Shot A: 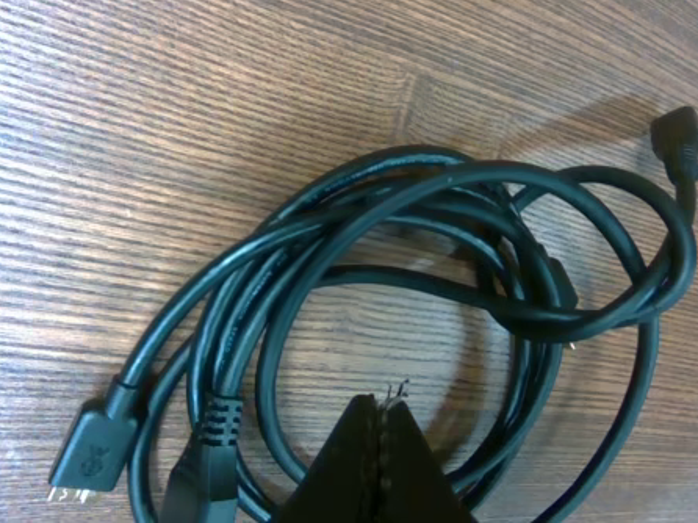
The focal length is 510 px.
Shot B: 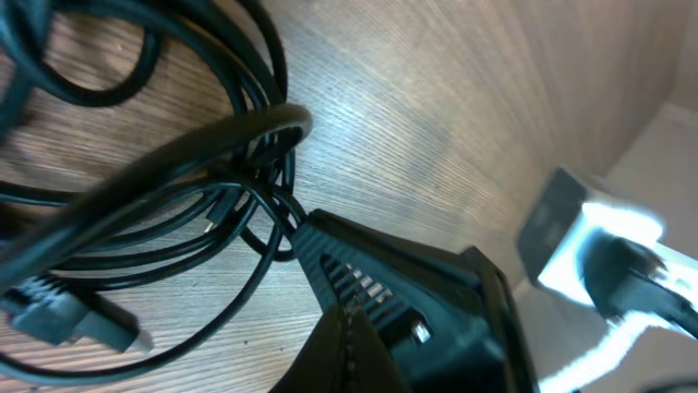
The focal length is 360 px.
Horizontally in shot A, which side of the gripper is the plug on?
right
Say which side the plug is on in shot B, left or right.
left
